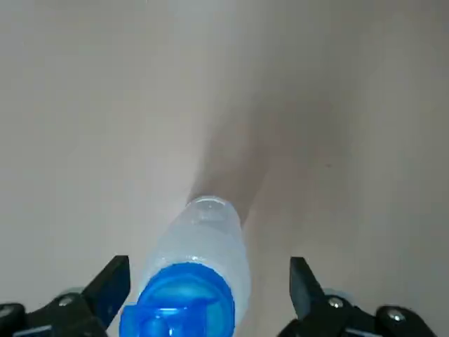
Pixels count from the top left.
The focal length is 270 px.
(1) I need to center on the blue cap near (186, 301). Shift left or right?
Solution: left
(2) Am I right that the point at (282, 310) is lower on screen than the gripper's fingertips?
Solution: yes
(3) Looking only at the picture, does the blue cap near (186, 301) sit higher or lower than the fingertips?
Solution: lower
